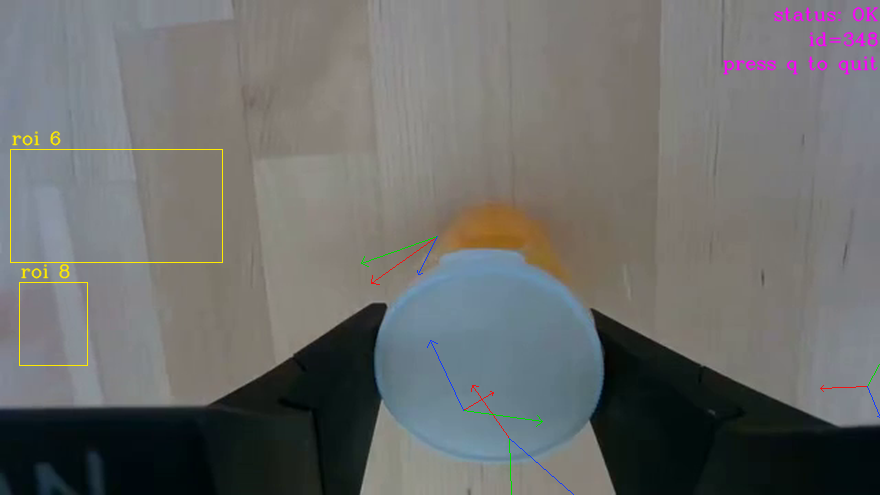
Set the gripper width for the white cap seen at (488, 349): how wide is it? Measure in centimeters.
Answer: 4.3cm, roughly.
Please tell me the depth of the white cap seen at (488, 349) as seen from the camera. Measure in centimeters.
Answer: 8.6cm, roughly.
